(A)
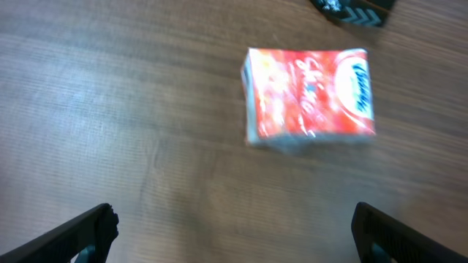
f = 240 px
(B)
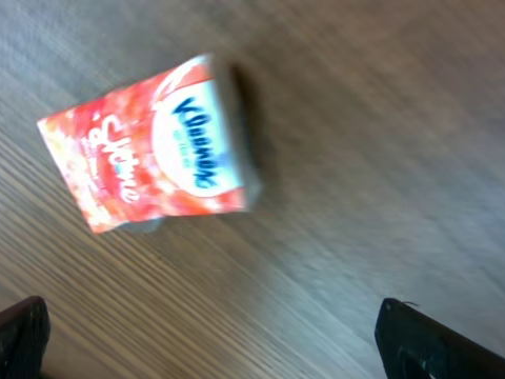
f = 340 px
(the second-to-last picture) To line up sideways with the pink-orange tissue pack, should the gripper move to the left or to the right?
Right

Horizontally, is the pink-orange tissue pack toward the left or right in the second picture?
Left

